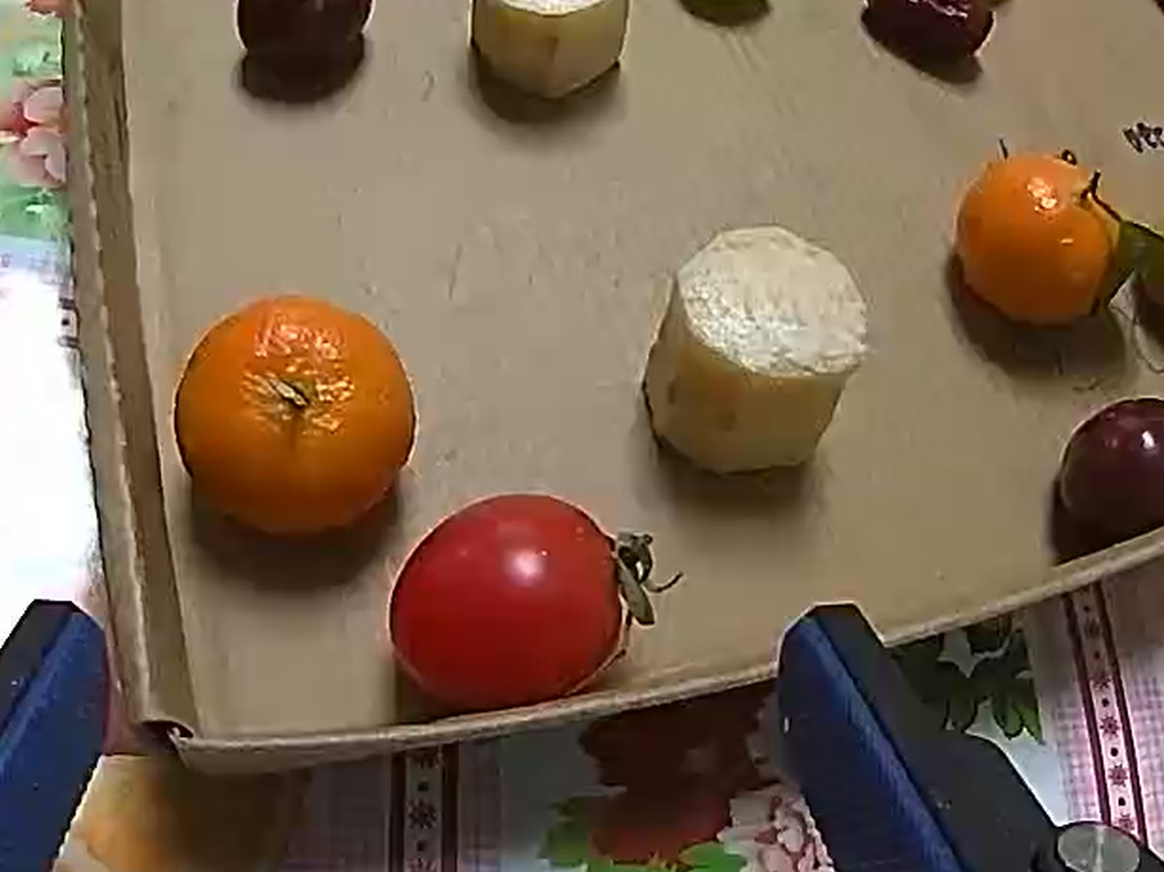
The box seen at x=505, y=236 and the glossy orange seen at x=294, y=408: which is further from the camera?
A: the box
B: the glossy orange
A: the box
Teleop here, how wide is the red tomato seen at x=516, y=596 so I can set the jaws?
A: 3.5 cm
B: 1.9 cm
C: 1.0 cm
D: 0.5 cm
A: 3.5 cm
Width across the glossy orange seen at x=294, y=408, please.
A: 1.8 cm
B: 3.5 cm
B: 3.5 cm
Please determine how far apart the glossy orange seen at x=294, y=408 and the red tomato seen at x=516, y=596 are.
A: 6.6 cm
B: 2.5 cm
C: 4.1 cm
C: 4.1 cm
